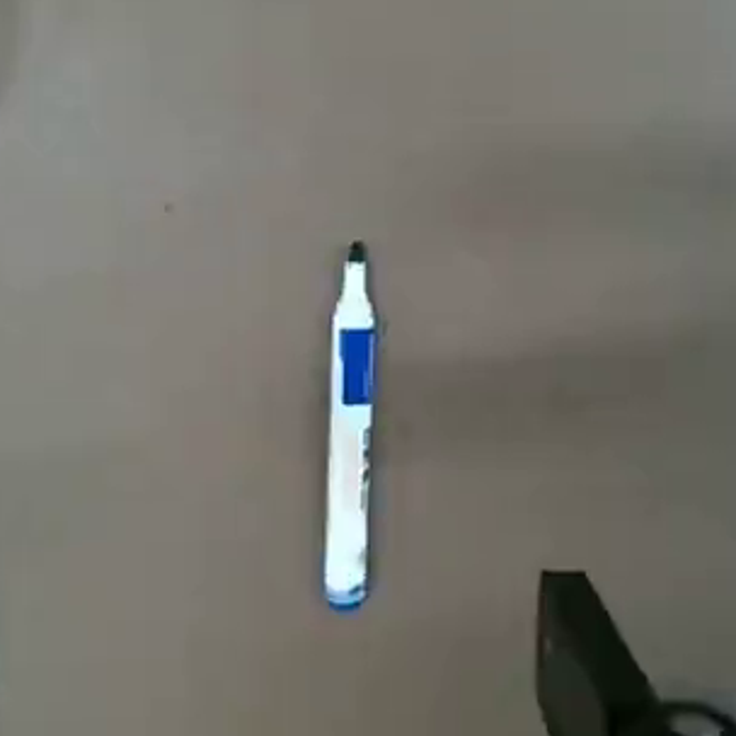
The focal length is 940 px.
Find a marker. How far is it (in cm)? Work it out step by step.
Position in the image: (354, 332)
Opposite edges: (344, 609), (357, 243)
Size in pixels = √((357 - 344)² + (609 - 243)²) = 366 px
Actual size ≈ 13.9 cm
Distance from the camera = focal length · actual size / size in pixels = 940 · 13.9 / 366 = 35.7 cm
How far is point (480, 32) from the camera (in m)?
0.334
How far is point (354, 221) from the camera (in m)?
0.344
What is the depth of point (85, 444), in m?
0.357
